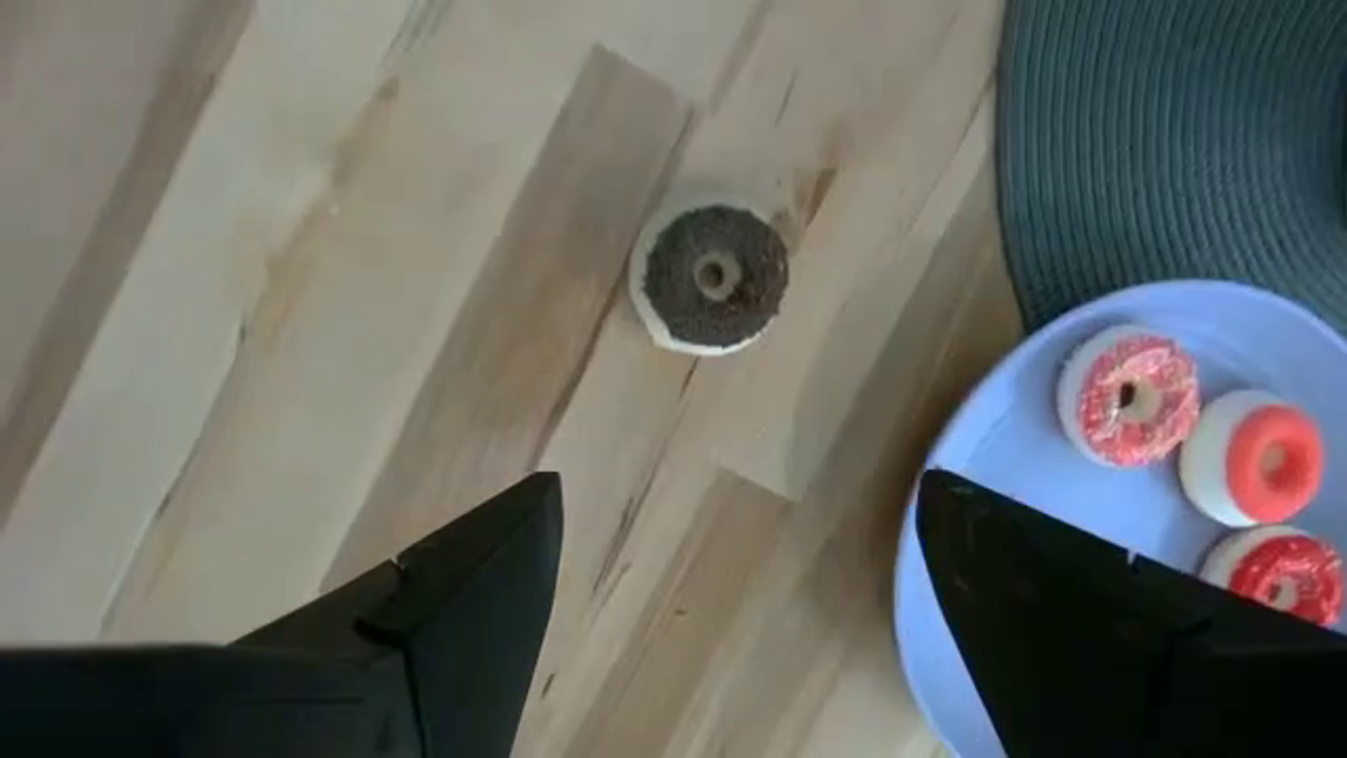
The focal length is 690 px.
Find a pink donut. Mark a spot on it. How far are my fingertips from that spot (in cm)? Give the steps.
Where the fingertips would meet: at (746, 498), depth ≈ 10.9 cm
Pink donut: at (1129, 401), depth ≈ 24.1 cm
Forward = object depth − fingertip depth = 24.1 − 10.9 = 13.2 cm
Right of the fingertips ≈ 14.9 cm
Down from the fingertips ≈ -1.2 cm
Straight-line distance = √(forward² + right² + down²) = √(13.2² + 14.9² + (-1.2)²) = 19.9 cm
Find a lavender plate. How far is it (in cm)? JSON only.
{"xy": [1259, 344], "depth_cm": 24.7}
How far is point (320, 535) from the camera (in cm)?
22.4
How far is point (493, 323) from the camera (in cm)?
22.3
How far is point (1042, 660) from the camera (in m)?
0.076
